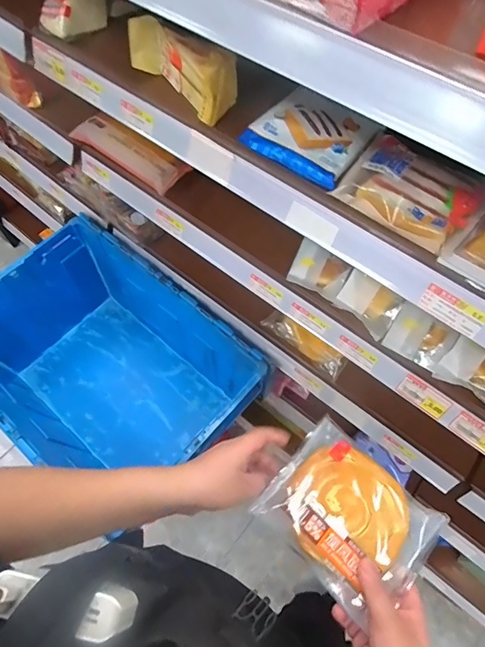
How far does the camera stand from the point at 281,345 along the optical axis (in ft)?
2.713

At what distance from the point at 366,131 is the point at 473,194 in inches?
5.61

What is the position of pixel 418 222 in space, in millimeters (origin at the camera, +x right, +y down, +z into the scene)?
(176, -101, 411)

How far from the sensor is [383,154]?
443mm

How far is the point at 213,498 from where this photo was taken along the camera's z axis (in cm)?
48.9

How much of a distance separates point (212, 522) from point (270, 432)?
1027mm

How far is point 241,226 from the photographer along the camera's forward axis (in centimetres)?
77.5

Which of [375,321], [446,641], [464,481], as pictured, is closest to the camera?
[375,321]

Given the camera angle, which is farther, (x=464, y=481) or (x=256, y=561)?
(x=256, y=561)

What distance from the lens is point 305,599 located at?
3.571 feet

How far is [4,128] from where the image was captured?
1.081 m

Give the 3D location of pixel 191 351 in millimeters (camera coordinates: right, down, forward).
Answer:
(-130, 72, 1070)

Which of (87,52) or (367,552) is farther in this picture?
(87,52)

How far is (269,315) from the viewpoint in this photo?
0.822 m

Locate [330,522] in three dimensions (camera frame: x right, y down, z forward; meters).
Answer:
(0.101, 0.228, 0.480)

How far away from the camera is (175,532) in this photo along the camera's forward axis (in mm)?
1397

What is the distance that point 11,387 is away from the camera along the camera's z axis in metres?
1.108

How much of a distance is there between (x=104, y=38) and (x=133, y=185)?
22.0cm

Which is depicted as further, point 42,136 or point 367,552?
point 42,136

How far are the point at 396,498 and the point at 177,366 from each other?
0.749m

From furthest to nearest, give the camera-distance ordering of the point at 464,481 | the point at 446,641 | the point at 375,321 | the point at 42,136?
the point at 446,641 > the point at 42,136 > the point at 464,481 > the point at 375,321

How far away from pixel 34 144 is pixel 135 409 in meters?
0.741

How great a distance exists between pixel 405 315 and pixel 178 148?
1.242ft
